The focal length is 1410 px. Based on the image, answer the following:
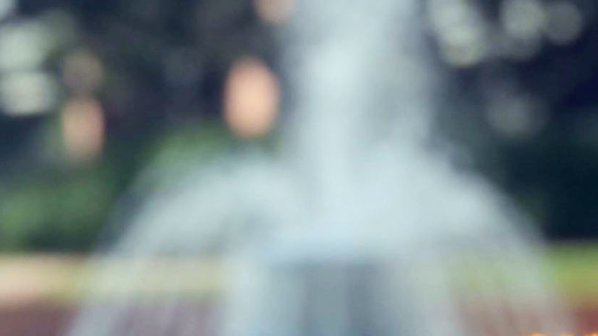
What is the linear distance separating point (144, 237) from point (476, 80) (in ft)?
27.7

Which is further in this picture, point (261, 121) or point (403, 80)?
point (261, 121)

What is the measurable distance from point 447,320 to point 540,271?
6.33 meters

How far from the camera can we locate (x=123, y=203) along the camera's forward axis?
22.2 meters

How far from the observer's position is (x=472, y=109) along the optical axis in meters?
23.6

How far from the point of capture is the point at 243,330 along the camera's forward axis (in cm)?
765

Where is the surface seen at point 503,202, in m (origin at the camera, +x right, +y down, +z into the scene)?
(3.13, 0.53, 21.64)

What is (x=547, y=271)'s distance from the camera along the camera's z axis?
1703 cm

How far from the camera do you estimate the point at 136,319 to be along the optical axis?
12.1 metres

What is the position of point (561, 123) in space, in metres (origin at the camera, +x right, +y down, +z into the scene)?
(4.39, -0.74, 23.65)

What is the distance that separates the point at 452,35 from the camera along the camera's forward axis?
24441mm

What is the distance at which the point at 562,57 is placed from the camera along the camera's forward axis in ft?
80.9

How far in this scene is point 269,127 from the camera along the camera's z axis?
23160mm

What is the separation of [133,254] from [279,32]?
620 centimetres

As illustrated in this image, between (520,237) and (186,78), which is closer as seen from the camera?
(520,237)

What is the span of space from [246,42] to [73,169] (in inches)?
142

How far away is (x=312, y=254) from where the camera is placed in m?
7.54

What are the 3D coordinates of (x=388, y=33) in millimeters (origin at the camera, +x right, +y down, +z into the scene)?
(1281, -1922, 20238)

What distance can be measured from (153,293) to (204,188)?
568cm

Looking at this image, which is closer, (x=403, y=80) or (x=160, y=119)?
(x=403, y=80)

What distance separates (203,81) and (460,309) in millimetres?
14530
